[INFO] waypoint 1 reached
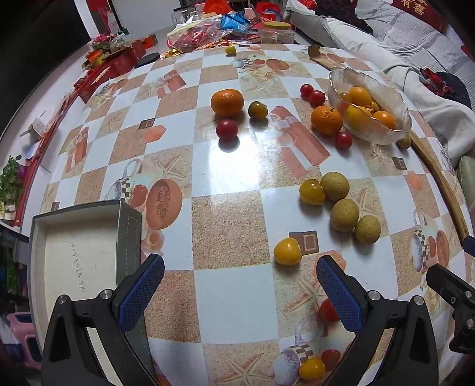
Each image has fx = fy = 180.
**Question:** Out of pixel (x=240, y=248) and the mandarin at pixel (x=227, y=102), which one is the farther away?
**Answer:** the mandarin at pixel (x=227, y=102)

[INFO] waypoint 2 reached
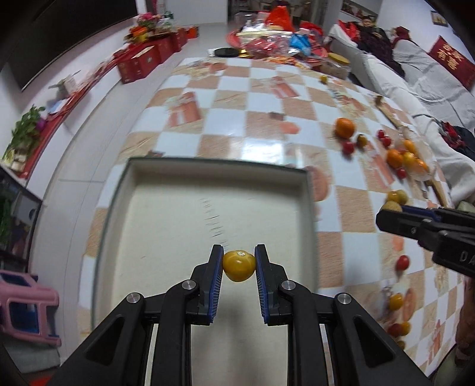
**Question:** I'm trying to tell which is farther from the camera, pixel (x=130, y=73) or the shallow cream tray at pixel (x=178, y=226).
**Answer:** pixel (x=130, y=73)

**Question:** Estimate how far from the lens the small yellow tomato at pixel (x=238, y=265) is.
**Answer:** about 4.2 inches

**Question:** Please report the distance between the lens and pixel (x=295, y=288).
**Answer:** about 2.9 inches

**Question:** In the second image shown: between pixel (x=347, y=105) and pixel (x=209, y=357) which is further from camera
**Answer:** pixel (x=347, y=105)

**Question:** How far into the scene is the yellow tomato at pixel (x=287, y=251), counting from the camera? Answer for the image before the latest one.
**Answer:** about 5.1 inches

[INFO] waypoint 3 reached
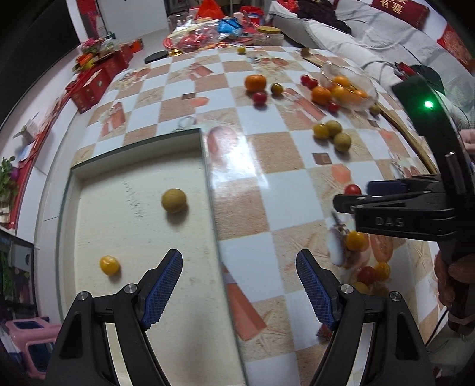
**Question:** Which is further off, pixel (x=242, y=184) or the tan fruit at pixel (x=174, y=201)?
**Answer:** pixel (x=242, y=184)

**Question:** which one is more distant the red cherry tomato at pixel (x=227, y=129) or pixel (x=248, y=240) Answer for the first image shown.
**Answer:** the red cherry tomato at pixel (x=227, y=129)

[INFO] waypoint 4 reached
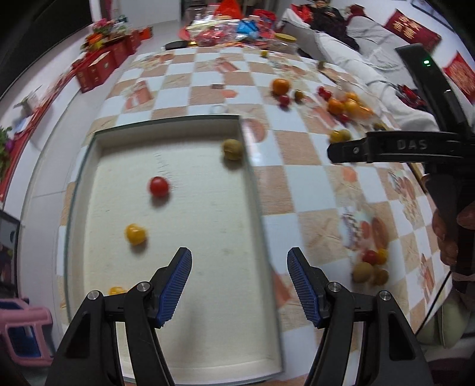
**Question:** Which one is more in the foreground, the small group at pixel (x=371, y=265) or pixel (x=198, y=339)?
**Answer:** pixel (x=198, y=339)

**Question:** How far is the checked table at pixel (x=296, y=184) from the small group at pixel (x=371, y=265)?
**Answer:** about 5.6 inches

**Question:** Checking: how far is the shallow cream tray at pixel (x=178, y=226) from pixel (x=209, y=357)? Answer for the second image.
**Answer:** about 5.7 inches

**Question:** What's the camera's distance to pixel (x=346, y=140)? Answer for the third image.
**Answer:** about 8.1 inches

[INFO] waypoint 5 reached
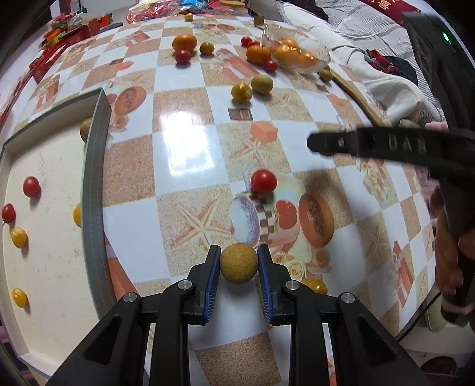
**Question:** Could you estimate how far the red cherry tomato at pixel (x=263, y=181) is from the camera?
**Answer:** about 5.8 inches

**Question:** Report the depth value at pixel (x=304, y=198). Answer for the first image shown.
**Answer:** about 5.7 inches

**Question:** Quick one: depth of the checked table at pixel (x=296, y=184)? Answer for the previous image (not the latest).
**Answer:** about 8.9 inches

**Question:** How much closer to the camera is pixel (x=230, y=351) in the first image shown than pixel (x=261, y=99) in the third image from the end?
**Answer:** 5.3 inches

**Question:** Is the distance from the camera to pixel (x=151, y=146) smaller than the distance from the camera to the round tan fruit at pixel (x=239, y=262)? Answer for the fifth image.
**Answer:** no

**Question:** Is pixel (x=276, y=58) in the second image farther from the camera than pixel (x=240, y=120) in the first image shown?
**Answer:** yes

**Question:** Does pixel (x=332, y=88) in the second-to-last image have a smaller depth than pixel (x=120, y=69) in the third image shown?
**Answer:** yes

